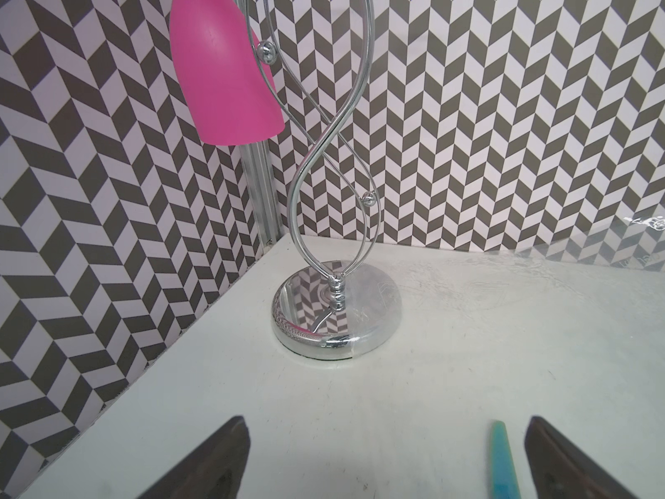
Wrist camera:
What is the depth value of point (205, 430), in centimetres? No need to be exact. 24 cm
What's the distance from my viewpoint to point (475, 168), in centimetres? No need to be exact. 40 cm
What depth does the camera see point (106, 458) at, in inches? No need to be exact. 9 in
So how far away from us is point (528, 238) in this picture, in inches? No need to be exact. 17 in
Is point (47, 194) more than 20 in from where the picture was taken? no
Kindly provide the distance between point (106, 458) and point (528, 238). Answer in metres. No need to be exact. 0.56 m
